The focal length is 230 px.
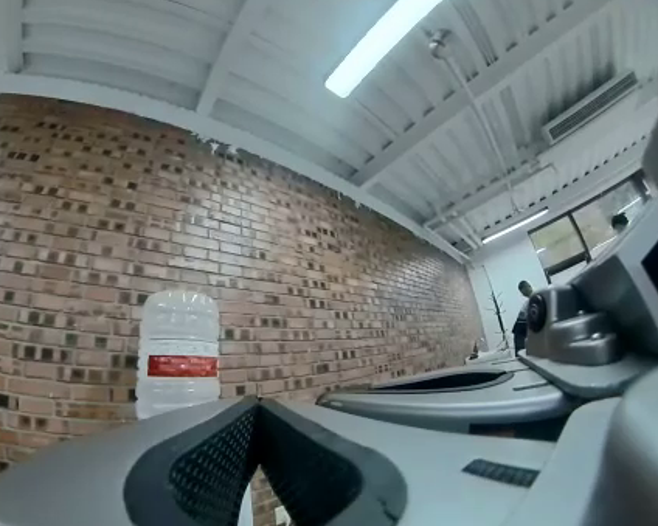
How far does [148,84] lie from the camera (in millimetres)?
1072

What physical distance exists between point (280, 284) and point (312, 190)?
116.6 cm

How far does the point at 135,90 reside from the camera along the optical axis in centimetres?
105.9

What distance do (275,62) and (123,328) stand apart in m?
1.807

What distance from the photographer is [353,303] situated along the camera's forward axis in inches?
65.33

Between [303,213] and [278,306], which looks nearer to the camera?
[278,306]

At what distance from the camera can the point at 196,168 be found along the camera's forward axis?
126.4cm

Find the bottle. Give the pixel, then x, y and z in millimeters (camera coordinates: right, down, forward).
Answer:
(180,356), at (-364, 241, 485)

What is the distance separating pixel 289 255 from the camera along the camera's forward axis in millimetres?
1446

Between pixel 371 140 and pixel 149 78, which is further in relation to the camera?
pixel 371 140

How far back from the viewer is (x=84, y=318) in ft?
1.686

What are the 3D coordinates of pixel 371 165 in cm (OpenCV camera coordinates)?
(45.3, -97.3, 233.1)

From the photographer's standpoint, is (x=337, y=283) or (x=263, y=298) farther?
(x=337, y=283)

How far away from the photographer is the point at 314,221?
184.9 centimetres

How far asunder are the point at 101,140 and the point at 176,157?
18.75 inches

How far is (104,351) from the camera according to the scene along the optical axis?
1.719 feet

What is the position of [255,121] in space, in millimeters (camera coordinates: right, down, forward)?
(-532, -1142, 1650)

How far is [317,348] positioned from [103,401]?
100.5cm
